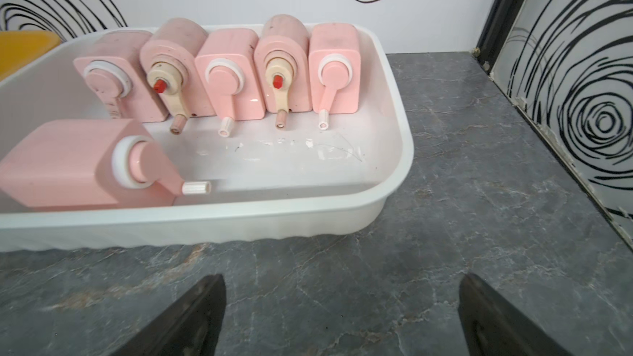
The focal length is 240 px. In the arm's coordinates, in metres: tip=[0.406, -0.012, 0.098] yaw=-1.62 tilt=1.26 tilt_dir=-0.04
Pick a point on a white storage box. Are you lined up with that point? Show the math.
White storage box: pixel (303, 181)
Spot straight below the gripper: (345, 337)
Offset right in the picture ≈ -0.040 m
Offset up in the picture ≈ 0.113 m
Picture right, in the arm's axes = (cos(yaw), sin(yaw)) = (cos(-1.62), sin(-1.62)) = (-0.049, -0.999)
Picture up, in the arm's axes = (-sin(yaw), cos(yaw)) = (0.999, -0.049)
Move = offset right × picture right + offset up × picture up = -0.040 × (-0.049, -0.999) + 0.113 × (0.999, -0.049) = (0.115, 0.034) m
New position = tip + move = (0.406, -0.012) + (0.115, 0.034) = (0.521, 0.022) m
Distance to move = √(0.115² + 0.034²) = 0.120 m
Lined up (within 0.02 m)? 0.120 ≥ 0.02, so no
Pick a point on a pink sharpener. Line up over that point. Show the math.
Pink sharpener: pixel (225, 55)
Spot straight below the gripper: (345, 337)
Offset right in the picture ≈ -0.113 m
Offset up in the picture ≈ 0.193 m
Picture right, in the arm's axes = (cos(yaw), sin(yaw)) = (cos(-1.62), sin(-1.62)) = (-0.049, -0.999)
Picture up, in the arm's axes = (-sin(yaw), cos(yaw)) = (0.999, -0.049)
Move = offset right × picture right + offset up × picture up = -0.113 × (-0.049, -0.999) + 0.193 × (0.999, -0.049) = (0.198, 0.103) m
New position = tip + move = (0.406, -0.012) + (0.198, 0.103) = (0.604, 0.091) m
Distance to move = √(0.198² + 0.103²) = 0.223 m
Lined up already (within 0.02 m)? 0.223 ≥ 0.02, so no
